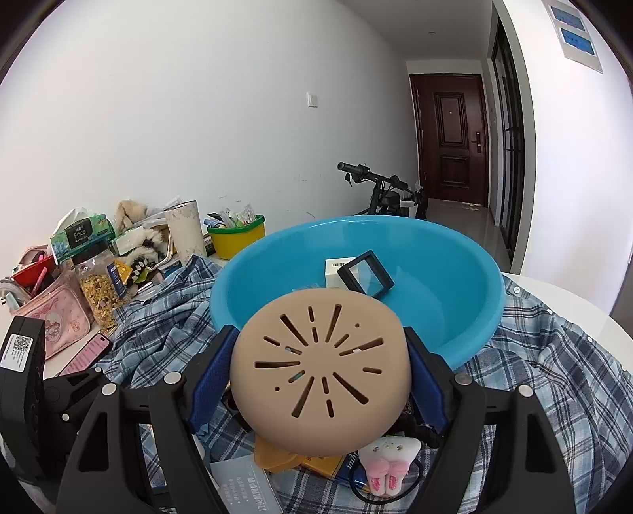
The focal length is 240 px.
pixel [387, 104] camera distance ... 2.174 m
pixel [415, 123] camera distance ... 3.235 m
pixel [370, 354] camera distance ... 0.093 m
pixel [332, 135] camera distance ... 1.433 m
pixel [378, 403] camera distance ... 0.077 m
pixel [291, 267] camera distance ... 0.407 m
